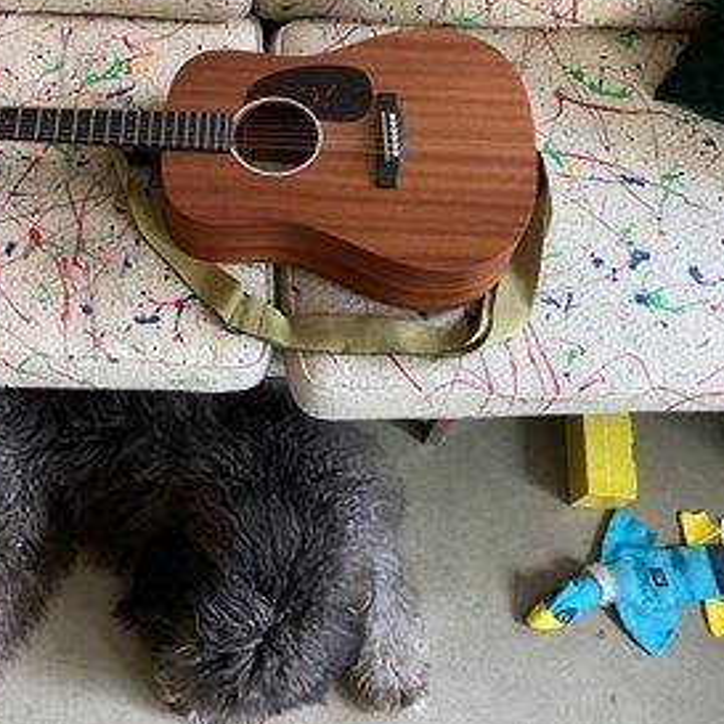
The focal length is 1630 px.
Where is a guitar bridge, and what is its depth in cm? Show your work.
Location: (388, 141)
Edge pixels: (388, 186), (391, 94)
Span in the image = sqrt((391 - 388)**2 + (186 - 94)**2) = 92 px
Physical span ~ 11.8 cm
Distance from the camera = focal length * physical span / span in the image = 1630 * 11.8 / 92 = 209.1 cm
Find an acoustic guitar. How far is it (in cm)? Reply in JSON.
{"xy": [301, 157], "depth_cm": 208.3}
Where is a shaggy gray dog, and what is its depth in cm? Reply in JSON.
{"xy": [155, 515], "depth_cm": 235.7}
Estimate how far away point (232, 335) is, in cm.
209.7
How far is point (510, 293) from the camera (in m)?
2.11
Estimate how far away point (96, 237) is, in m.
2.12
